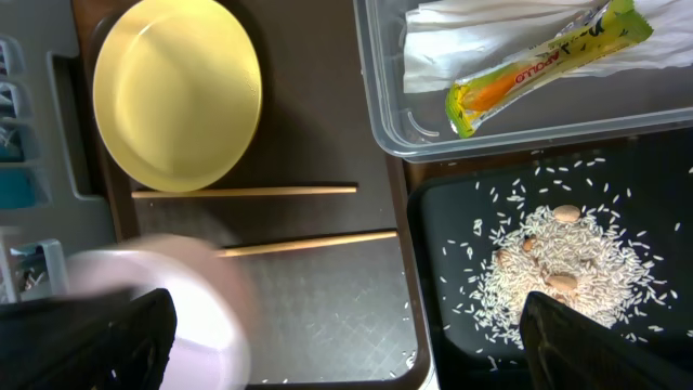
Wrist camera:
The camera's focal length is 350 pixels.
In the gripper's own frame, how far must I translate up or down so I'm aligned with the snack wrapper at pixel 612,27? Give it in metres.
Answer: The up/down offset of the snack wrapper at pixel 612,27 from the tool axis, in gripper coordinates, is 0.075 m up.
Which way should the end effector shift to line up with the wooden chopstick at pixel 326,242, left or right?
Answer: Looks like left.
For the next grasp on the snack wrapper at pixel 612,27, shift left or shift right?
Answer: That's right.
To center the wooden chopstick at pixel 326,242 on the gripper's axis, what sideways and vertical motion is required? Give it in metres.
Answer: Move 0.017 m to the left and 0.102 m down.
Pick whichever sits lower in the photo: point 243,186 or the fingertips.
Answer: In the photo, the fingertips appear lower than point 243,186.
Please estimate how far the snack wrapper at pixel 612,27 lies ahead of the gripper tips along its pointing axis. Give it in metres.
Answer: 0.181 m from the fingertips.
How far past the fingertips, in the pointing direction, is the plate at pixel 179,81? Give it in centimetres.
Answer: 28.3 cm.
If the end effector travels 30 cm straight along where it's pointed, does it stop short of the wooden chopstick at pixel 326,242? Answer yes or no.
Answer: No.
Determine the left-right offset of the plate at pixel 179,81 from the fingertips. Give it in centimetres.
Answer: It comes to 16.3 cm to the left.
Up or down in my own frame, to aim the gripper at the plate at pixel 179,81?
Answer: To aim directly at the plate at pixel 179,81, the end effector must shift, in its own frame, up.
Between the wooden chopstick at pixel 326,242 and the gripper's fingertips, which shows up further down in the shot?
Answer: In the shot, the gripper's fingertips appear further down.
